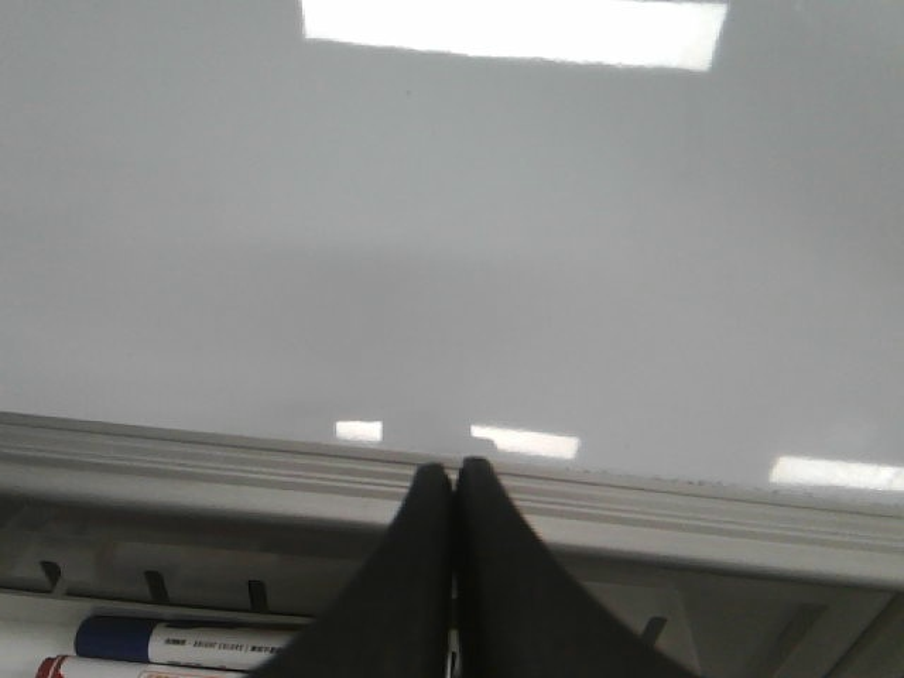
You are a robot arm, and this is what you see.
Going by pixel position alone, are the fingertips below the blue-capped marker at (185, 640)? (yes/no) No.
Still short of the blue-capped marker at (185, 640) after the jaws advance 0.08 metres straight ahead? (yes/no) Yes.
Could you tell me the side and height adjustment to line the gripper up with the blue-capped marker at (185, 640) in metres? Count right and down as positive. (-0.107, 0.144)
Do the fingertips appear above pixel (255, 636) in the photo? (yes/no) Yes.
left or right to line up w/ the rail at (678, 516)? right
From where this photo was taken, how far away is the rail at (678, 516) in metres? 0.168
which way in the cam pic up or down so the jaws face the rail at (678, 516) down
